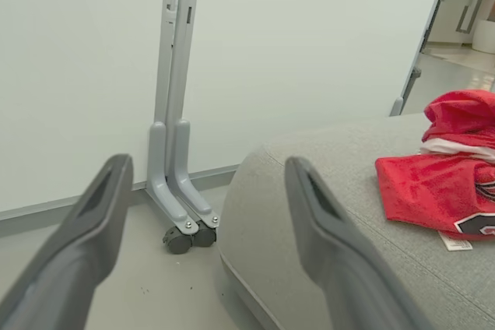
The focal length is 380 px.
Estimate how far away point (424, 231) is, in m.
0.43
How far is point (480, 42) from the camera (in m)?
4.28
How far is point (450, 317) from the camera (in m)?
0.37
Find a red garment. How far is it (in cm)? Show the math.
Location: (461, 188)
Endpoints: (455, 236), (487, 91)
Size in pixels = sqrt((487 - 455)**2 + (236 - 91)**2) = 148 px
Physical size ~ 16.6 cm
Distance = focal length * physical size / size in pixels = 380 * 16.6 / 148 = 42.6 cm
